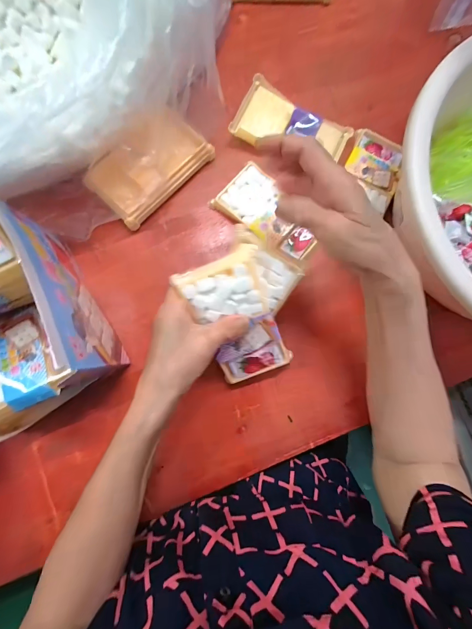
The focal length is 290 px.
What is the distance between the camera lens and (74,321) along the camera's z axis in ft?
0.750

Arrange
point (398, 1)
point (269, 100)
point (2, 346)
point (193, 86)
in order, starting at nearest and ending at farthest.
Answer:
point (2, 346)
point (193, 86)
point (269, 100)
point (398, 1)

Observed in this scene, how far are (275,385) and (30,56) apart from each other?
41.0cm

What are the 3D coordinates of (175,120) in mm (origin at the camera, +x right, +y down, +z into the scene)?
(-68, -219, 323)

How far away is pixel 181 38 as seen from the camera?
0.281m

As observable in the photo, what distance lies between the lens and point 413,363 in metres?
0.240

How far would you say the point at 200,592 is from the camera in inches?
7.86

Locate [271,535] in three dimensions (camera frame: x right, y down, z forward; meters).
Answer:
(0.030, 0.185, 0.239)

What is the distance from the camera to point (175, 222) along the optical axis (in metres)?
0.349

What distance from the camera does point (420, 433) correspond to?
248 millimetres

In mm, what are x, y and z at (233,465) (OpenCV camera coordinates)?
(-3, 170, 321)

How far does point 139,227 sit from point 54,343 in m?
0.196

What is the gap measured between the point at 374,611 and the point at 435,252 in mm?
263

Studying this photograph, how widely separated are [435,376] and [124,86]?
1.230ft

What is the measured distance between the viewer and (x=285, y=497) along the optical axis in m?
0.331

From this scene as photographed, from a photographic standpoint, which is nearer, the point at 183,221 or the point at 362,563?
the point at 362,563

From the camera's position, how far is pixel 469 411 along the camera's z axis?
67.0 cm

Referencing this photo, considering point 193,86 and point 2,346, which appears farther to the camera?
point 193,86

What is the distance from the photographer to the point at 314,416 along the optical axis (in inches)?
12.89

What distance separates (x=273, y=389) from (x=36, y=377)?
0.769 feet

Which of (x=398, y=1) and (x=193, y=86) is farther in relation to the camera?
(x=398, y=1)

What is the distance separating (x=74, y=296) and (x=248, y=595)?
0.855ft

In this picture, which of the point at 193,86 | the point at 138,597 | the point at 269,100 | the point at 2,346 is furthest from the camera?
the point at 269,100
